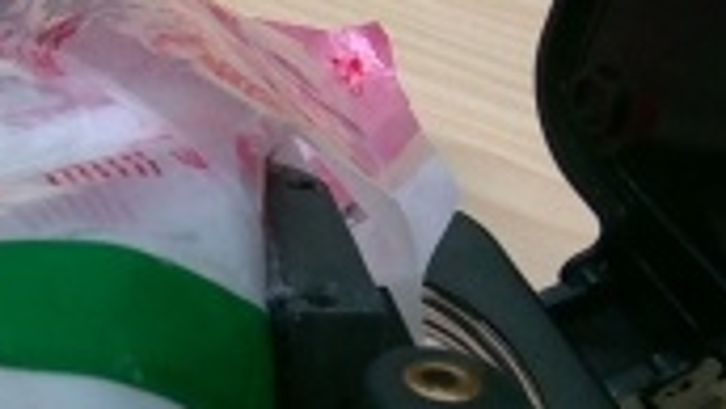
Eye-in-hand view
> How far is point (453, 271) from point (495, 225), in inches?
4.9 in
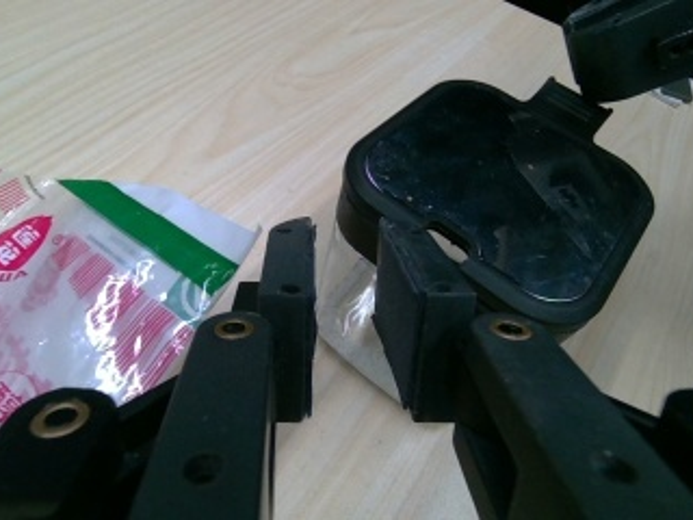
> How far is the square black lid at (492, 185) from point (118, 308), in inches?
4.2 in
